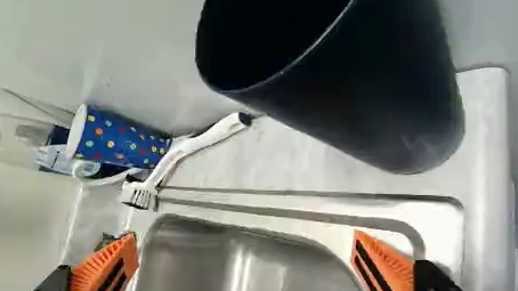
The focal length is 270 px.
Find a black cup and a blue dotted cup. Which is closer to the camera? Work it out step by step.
Black cup: pixel (310, 9), depth ≈ 14.1 cm
Blue dotted cup: pixel (102, 137), depth ≈ 41.5 cm
Compare the depths: 14.1 < 41.5
Closer: black cup
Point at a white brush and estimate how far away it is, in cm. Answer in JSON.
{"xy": [137, 194], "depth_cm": 44.7}
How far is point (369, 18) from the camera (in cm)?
7.4
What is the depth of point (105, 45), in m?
0.252
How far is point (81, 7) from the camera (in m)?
0.206
